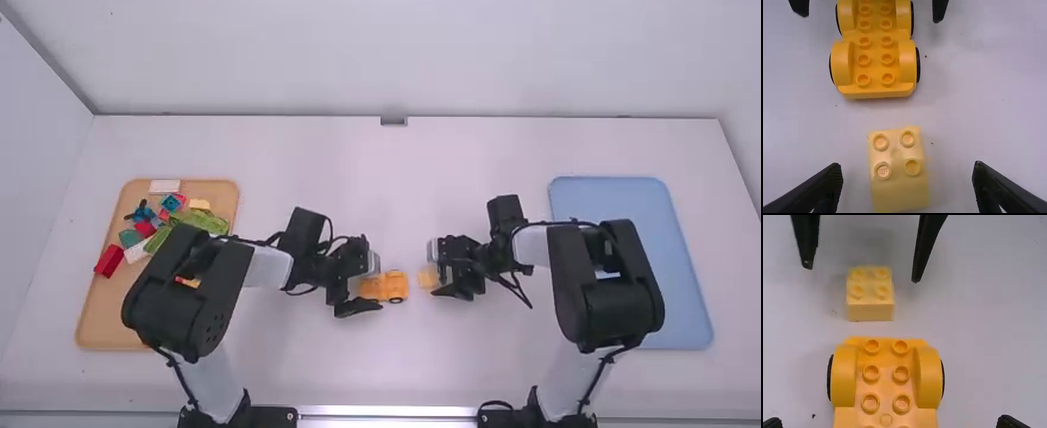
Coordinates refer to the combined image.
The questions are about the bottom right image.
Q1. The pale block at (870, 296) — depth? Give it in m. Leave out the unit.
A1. 0.147

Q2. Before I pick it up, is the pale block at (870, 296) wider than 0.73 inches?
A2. Yes.

